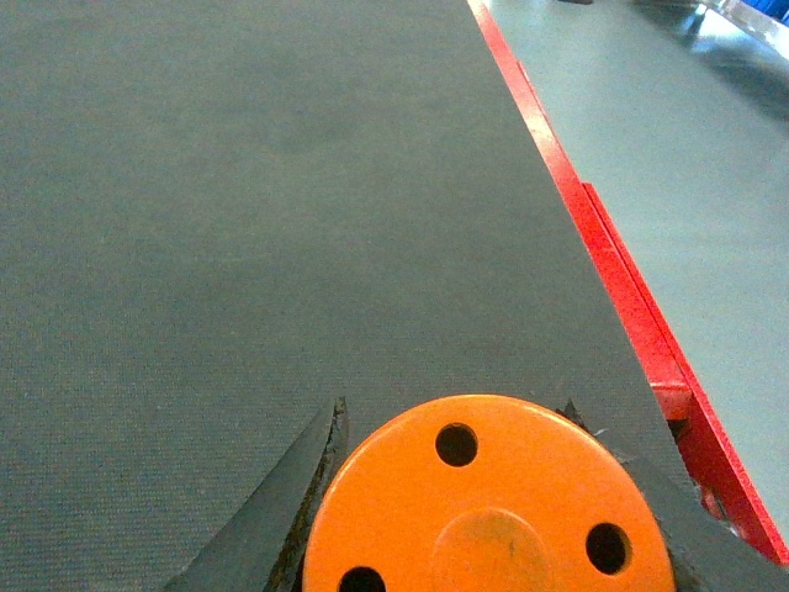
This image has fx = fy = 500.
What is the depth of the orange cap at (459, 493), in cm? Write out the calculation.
Actual span ~ 4.3 cm
Opposite edges: (326, 493), (641, 493)
Span in pixels = 641 - 326 = 315 px
Distance = focal length * actual span / span in pixels = 500 * 4.3 / 315 = 6.8 cm
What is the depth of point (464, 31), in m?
0.69
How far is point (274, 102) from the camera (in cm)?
49.8
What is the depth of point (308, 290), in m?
0.33
